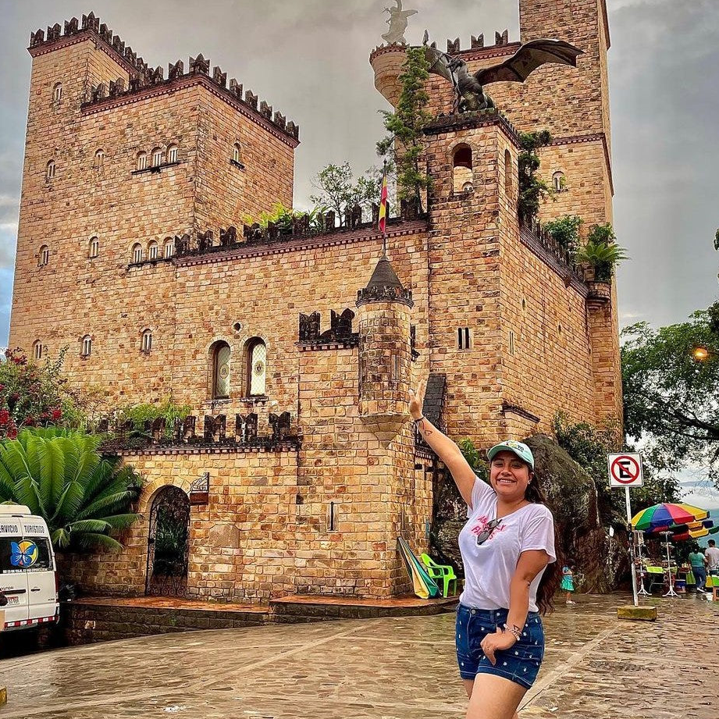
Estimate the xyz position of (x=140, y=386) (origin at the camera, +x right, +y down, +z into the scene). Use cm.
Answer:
(-696, 87, 2644)

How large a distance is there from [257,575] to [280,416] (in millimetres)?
3262

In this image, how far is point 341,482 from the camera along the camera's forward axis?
53.9ft

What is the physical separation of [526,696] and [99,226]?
25.1 meters

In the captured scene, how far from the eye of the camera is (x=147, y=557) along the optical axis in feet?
61.1

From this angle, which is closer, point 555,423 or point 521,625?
point 521,625

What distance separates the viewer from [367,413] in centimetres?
1624

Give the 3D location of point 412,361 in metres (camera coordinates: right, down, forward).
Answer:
(1.27, 0.04, 20.06)

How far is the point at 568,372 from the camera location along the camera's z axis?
26.7 meters

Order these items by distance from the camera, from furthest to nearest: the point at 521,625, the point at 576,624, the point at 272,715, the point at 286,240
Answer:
the point at 286,240, the point at 576,624, the point at 272,715, the point at 521,625

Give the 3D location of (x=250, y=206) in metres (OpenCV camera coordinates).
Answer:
(-4.07, -5.69, 30.90)

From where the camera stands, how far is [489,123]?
70.0 ft

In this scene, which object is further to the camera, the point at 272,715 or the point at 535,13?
the point at 535,13

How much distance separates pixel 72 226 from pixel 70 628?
1702 cm

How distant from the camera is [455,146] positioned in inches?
853

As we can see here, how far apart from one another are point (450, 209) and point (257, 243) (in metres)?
6.29

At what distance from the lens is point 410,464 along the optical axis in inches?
679

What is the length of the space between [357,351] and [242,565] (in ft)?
16.4

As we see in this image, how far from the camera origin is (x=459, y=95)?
22.2 metres

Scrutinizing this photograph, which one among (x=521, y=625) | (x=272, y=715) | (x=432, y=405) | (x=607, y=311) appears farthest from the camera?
(x=607, y=311)

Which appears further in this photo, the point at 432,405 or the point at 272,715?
the point at 432,405

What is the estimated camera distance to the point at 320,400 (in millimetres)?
16967

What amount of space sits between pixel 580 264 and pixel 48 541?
799 inches
